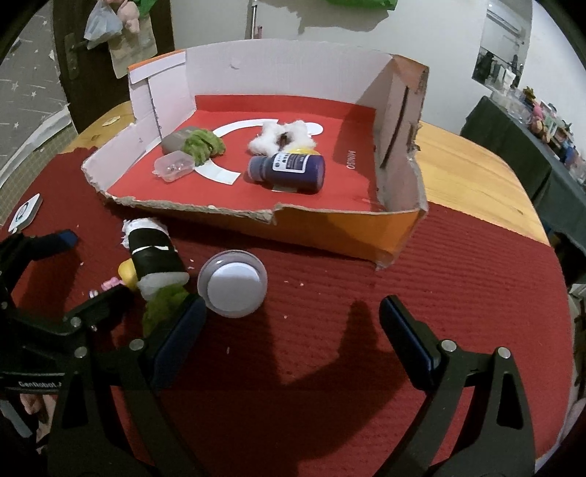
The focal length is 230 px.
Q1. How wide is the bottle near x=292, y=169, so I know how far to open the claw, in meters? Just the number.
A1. 0.027

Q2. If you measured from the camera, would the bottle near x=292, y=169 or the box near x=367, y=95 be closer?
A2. bottle

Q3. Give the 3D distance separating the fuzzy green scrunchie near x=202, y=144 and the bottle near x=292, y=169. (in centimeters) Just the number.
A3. 9.8

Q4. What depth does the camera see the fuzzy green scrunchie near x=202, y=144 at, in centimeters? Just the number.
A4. 19.1

